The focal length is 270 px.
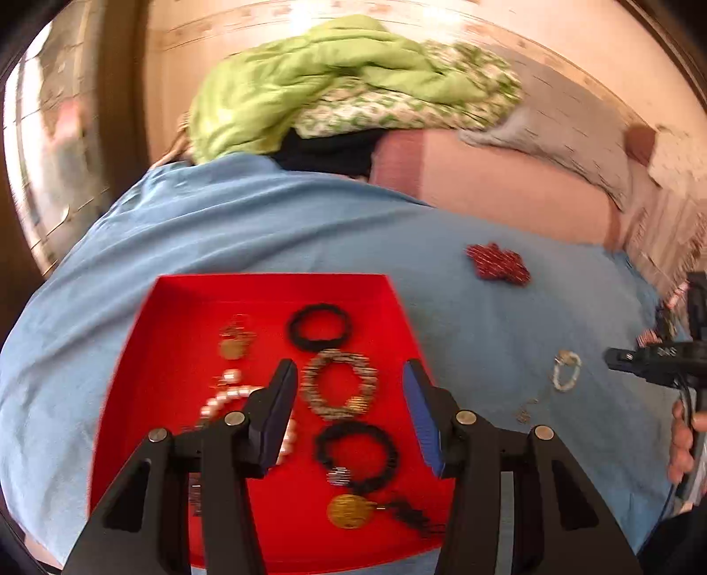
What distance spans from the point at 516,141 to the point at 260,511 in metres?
0.753

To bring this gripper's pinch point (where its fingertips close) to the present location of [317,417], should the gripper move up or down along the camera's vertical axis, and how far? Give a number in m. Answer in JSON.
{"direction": "down", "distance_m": 0.053}

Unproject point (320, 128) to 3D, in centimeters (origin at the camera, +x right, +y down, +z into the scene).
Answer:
(-6.9, -37.3, 52.3)

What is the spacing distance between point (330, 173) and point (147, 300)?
49.5 centimetres

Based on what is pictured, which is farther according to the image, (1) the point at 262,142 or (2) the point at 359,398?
(1) the point at 262,142

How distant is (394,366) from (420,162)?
19.06 inches

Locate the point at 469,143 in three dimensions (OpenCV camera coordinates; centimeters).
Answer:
(27.1, -34.6, 50.9)

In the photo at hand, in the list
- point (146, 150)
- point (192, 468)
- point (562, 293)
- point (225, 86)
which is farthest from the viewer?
point (146, 150)

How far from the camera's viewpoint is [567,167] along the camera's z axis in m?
0.497

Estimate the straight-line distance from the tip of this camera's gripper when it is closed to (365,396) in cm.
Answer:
7.2

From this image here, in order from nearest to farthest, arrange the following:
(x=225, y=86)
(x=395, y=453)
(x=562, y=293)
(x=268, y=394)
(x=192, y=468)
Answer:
(x=192, y=468) < (x=268, y=394) < (x=395, y=453) < (x=562, y=293) < (x=225, y=86)

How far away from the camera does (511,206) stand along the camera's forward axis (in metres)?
0.546

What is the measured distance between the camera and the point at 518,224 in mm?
562

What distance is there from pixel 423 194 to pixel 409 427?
51.5 cm

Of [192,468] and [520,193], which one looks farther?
[520,193]

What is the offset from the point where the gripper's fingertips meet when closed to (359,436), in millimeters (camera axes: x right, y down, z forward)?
(6, 64, 42)

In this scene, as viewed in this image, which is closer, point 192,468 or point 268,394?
point 192,468

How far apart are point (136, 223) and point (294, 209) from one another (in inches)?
11.36

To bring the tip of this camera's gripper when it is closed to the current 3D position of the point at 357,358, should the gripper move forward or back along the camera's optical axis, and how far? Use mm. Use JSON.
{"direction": "forward", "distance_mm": 85}

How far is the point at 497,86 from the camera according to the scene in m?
0.421

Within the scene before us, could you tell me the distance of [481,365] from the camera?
9.41 inches

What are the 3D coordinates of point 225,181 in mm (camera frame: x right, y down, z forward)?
(-262, -236, 485)

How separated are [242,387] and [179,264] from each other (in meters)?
0.184

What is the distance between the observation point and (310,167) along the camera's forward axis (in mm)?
559

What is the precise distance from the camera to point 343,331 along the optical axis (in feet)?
0.784

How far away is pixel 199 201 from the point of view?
391 mm

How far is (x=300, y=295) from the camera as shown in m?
0.264
